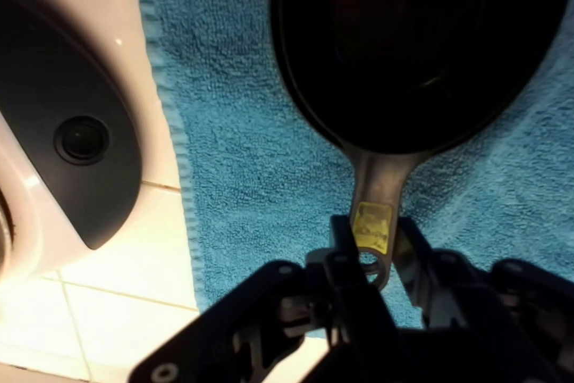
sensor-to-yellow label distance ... 16 centimeters
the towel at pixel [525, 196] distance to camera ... 20 centimeters
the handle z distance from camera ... 15 centimeters
